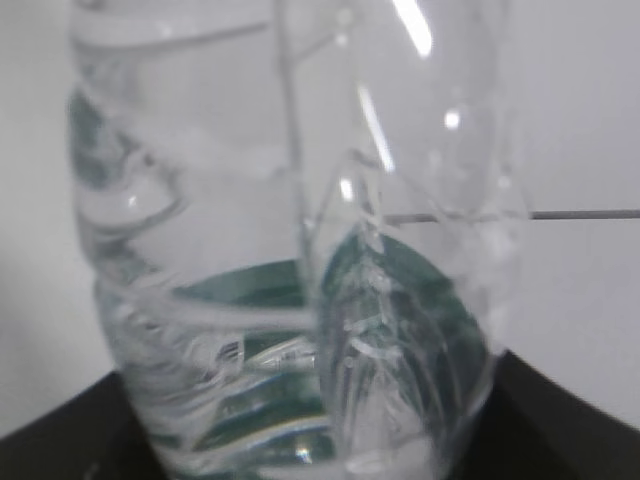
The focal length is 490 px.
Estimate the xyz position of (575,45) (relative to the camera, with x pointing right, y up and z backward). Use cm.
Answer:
(14.7, 10.2, -28.7)

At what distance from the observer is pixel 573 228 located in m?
0.291

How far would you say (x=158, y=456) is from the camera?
7.8 cm

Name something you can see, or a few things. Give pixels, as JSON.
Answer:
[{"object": "bottle", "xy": [291, 271]}]

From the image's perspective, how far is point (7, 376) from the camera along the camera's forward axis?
0.696 feet

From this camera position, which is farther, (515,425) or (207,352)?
(207,352)

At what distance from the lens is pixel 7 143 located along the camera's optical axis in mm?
221

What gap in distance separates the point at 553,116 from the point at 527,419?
265 mm

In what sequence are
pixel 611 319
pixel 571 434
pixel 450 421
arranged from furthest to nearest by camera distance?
pixel 611 319 > pixel 450 421 > pixel 571 434

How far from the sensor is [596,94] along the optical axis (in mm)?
288

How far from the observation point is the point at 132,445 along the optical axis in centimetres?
6.7

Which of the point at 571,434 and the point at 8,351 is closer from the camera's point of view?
the point at 571,434

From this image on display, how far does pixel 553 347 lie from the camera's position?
0.292m

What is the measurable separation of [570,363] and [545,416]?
0.255 meters

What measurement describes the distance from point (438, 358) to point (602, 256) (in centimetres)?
23.3

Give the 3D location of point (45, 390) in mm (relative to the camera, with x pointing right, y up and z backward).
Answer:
(-131, -80, -235)

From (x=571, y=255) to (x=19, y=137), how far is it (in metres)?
0.298

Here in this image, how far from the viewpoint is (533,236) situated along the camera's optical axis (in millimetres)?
293
